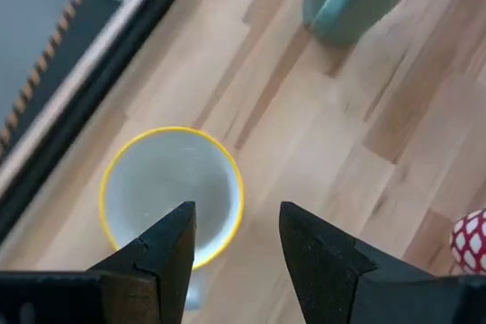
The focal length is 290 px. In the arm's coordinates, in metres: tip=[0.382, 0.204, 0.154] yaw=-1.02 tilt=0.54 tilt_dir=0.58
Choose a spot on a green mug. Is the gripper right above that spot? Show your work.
Green mug: at (342, 14)
Spot straight below the gripper: (235, 217)
Error right in the picture ≈ 0.088 m
Error up in the picture ≈ 0.155 m
Picture right, in the arm's axes = (cos(yaw), sin(yaw)) = (cos(-1.02), sin(-1.02)) = (0.523, -0.852)
Picture up, in the arm's axes = (-sin(yaw), cos(yaw)) = (0.852, 0.523)
Move = error right × picture right + error up × picture up = 0.088 × (0.523, -0.852) + 0.155 × (0.852, 0.523) = (0.178, 0.006) m
Target = tip + move = (0.382, 0.204) + (0.178, 0.006) = (0.560, 0.210) m
Length of the move = √(0.178² + 0.006²) = 0.178 m
Lined up (within 0.02 m)? 0.178 ≥ 0.02, so no
